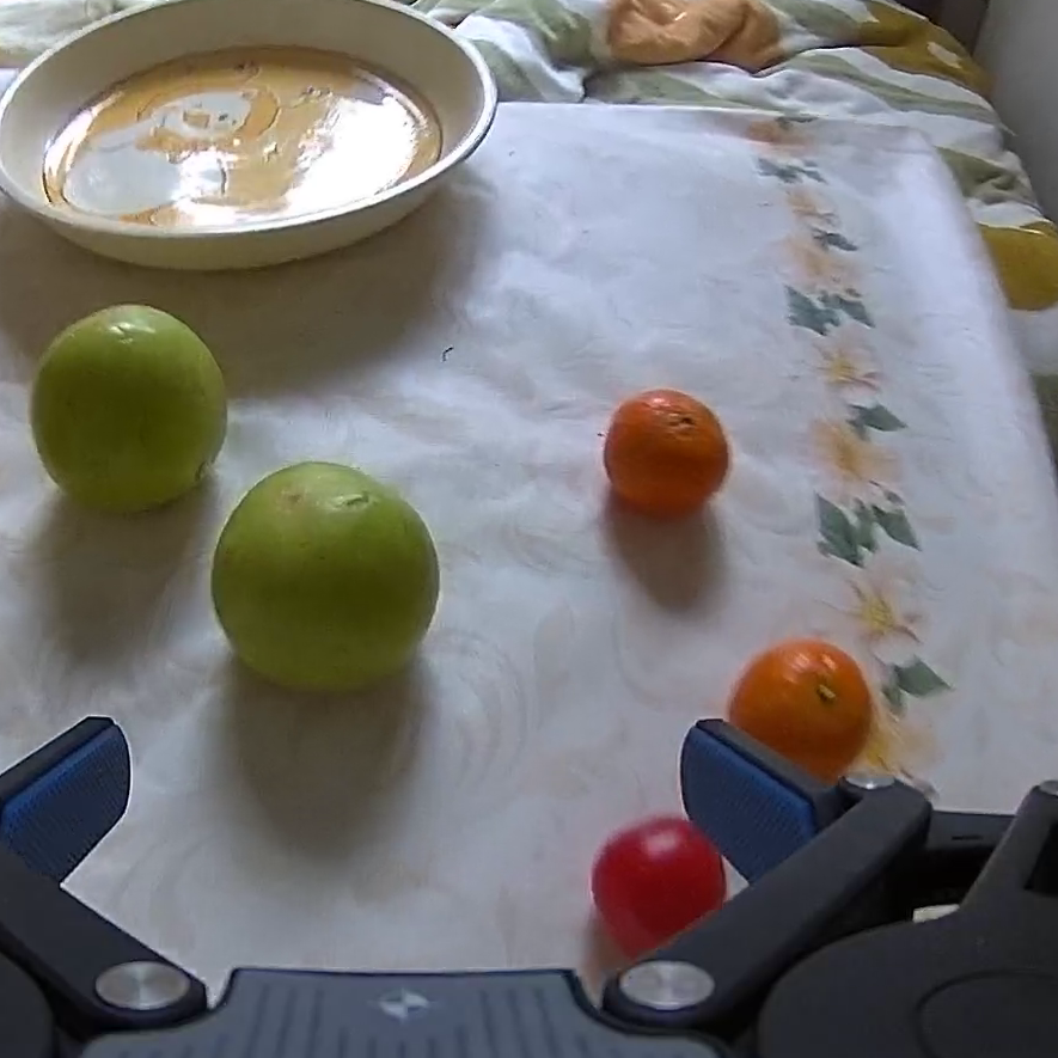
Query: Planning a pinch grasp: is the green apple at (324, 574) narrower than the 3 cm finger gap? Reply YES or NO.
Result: NO.
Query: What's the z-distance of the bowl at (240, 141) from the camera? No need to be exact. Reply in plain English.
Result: The picture puts the bowl at (240, 141) at a depth of 33 cm.
